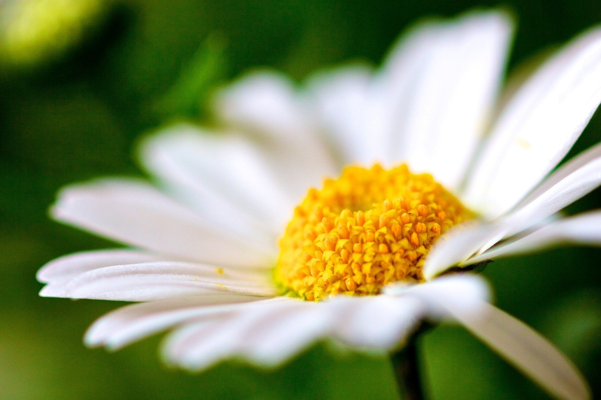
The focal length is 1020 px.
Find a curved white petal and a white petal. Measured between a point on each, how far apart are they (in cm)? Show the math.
Curved white petal: at (561, 189), depth ≈ 6.4 cm
White petal: at (160, 282), depth ≈ 6.6 cm
Offset across the image ≈ 2.6 cm
Depth offset = 6.6 − 6.4 = 0.2 cm
Total distance = √(offset across the image² + depth offset²) = √(2.6² + 0.2²) = 2.6 cm
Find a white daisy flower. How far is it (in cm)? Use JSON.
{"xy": [373, 204], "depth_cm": 7.9}
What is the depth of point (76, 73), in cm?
9.9
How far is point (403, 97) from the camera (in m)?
0.096
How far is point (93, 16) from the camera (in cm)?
9.7
